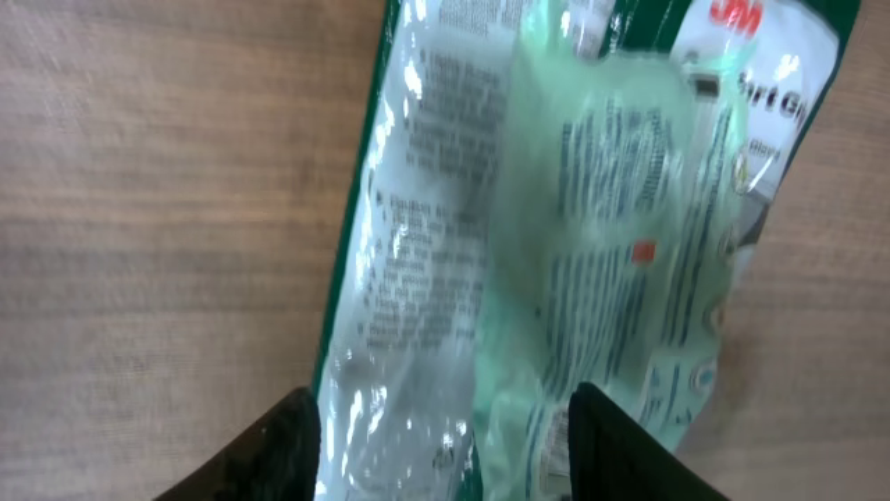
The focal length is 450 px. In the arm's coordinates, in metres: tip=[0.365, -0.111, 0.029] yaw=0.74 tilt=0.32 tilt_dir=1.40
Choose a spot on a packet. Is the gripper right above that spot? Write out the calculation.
Packet: pixel (394, 382)
Spot straight below the gripper: (417, 353)
Gap right in the picture ≈ -0.006 m
Gap up in the picture ≈ -0.007 m
Picture right, in the arm's axes = (cos(yaw), sin(yaw)) = (cos(0.74), sin(0.74)) = (0.738, 0.674)
Picture up, in the arm's axes = (-sin(yaw), cos(yaw)) = (-0.674, 0.738)
Move = gap right × picture right + gap up × picture up = -0.006 × (0.738, 0.674) + (-0.007) × (-0.674, 0.738) = (0.000, -0.009) m
Goal = tip + move = (0.365, -0.111) + (0.000, -0.009) = (0.365, -0.120) m
Length of the move = √(0.000² + (-0.009)²) = 0.009 m
Lined up (within 0.02 m)? 0.009 < 0.02, so yes
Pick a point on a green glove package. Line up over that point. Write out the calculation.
Green glove package: pixel (588, 124)
Spot straight below the gripper: (417, 353)
Gap right in the picture ≈ 0.026 m
Gap up in the picture ≈ 0.059 m
Picture right, in the arm's axes = (cos(yaw), sin(yaw)) = (cos(0.74), sin(0.74)) = (0.738, 0.674)
Picture up, in the arm's axes = (-sin(yaw), cos(yaw)) = (-0.674, 0.738)
Move = gap right × picture right + gap up × picture up = 0.026 × (0.738, 0.674) + 0.059 × (-0.674, 0.738) = (-0.021, 0.061) m
Goal = tip + move = (0.365, -0.111) + (-0.021, 0.061) = (0.344, -0.050) m
Length of the move = √((-0.021)² + 0.061²) = 0.065 m
Lined up already (within 0.02 m)? 0.065 ≥ 0.02, so no
